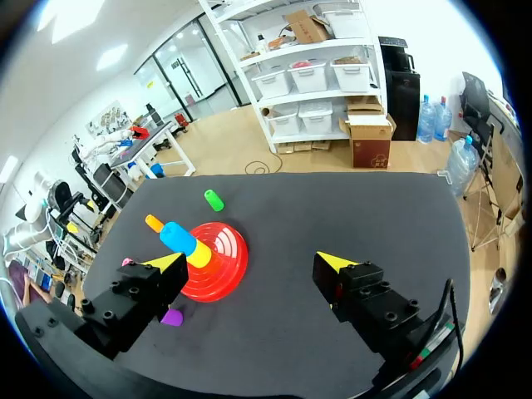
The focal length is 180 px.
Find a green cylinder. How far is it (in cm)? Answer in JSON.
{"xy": [214, 201], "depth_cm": 40.5}
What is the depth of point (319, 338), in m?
0.172
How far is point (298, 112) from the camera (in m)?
1.463
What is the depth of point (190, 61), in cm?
301.1
